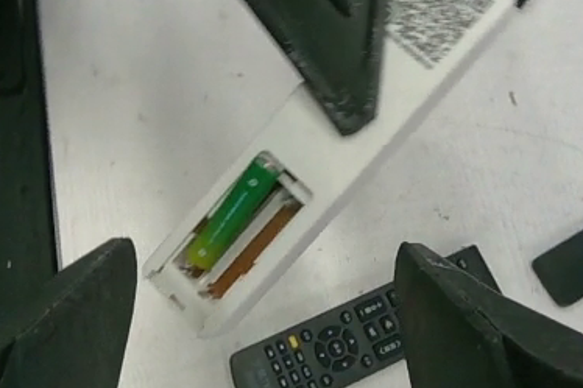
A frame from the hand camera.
Operator: Adding atmospheric haze in post, where far objects fade toward gray, which of the green battery at pixel x=256, y=183 or the remote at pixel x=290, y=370 would fade more toward gray?
Robot: the remote
Operator: If fog creeps into the image from the bottom edge, which of the remote or the green battery at pixel x=256, y=183 is swallowed first?
Robot: the remote
